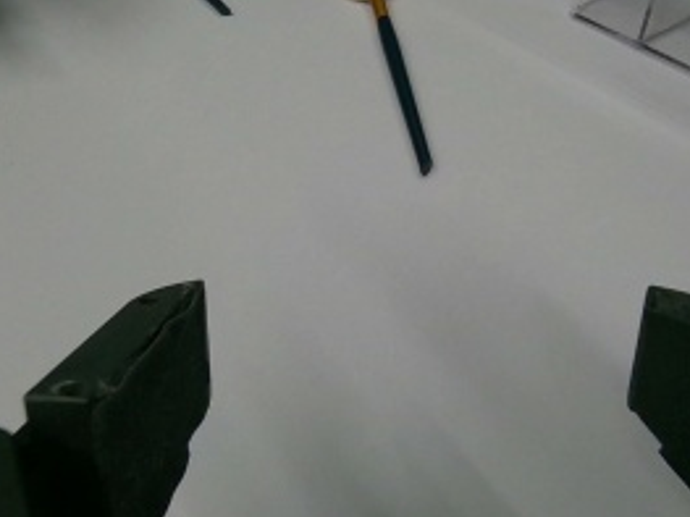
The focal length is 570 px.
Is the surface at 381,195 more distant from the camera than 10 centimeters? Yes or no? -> yes
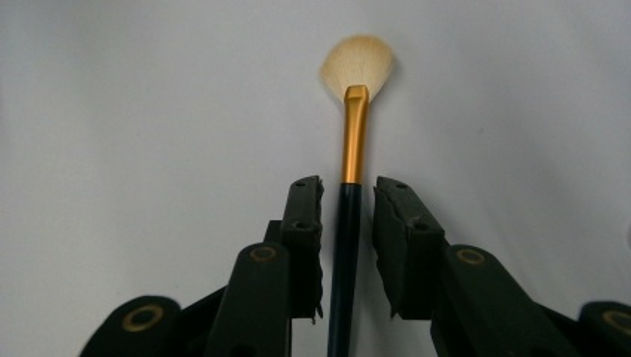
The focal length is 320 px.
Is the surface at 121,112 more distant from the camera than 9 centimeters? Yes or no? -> yes
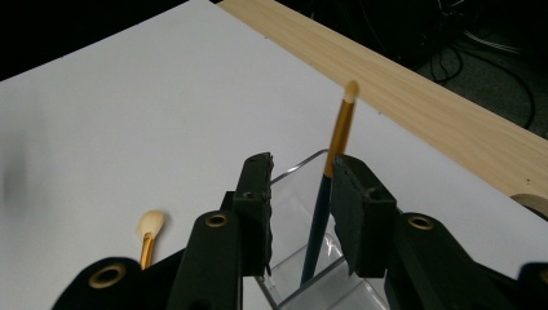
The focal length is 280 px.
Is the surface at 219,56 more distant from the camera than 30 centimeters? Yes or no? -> yes
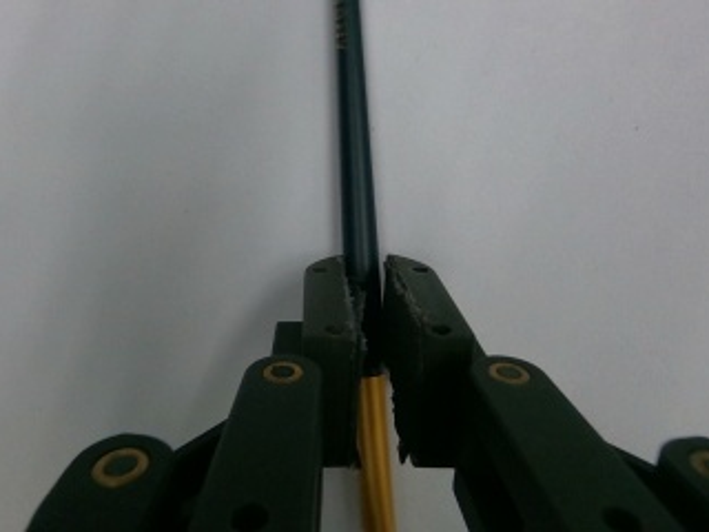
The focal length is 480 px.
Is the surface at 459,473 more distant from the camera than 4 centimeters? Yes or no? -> yes
